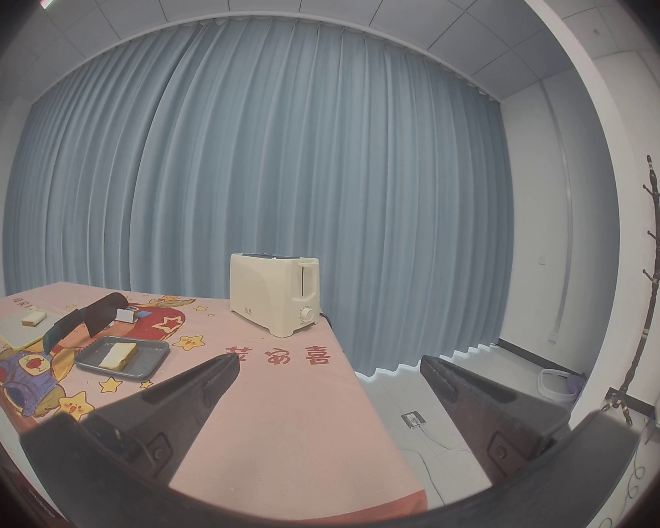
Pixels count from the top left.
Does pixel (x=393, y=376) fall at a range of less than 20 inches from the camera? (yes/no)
no

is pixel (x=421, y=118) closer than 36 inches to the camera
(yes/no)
no

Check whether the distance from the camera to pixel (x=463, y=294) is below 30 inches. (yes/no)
no

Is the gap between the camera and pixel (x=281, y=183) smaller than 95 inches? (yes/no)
yes

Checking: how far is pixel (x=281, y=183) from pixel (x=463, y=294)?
62.8 inches

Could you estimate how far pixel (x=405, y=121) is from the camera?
44.8 inches

